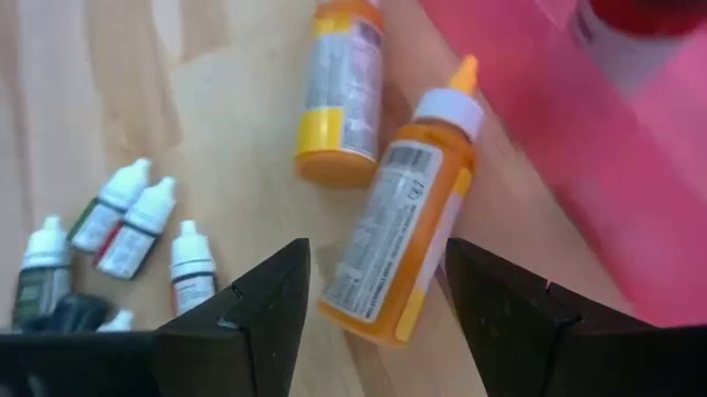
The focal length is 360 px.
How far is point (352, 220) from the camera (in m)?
0.158
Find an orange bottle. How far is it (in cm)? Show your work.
Position in the image: (402, 231)
Endpoints: (375, 178), (458, 214)
Apparent span = sqrt((458 - 375)^2 + (214 - 178)^2) = 90 px
Actual span ≈ 3.2 cm
Distance = focal length * actual span / apparent span = 360 * 3.2 / 90 = 12.8 cm
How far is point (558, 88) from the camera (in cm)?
11.7
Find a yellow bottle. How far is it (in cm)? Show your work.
Position in the image: (339, 94)
Endpoints: (308, 89), (381, 96)
Apparent span = sqrt((381 - 308)^2 + (96 - 89)^2) = 73 px
Actual span ≈ 3.0 cm
Distance = focal length * actual span / apparent span = 360 * 3.0 / 73 = 14.8 cm
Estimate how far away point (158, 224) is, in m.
0.159
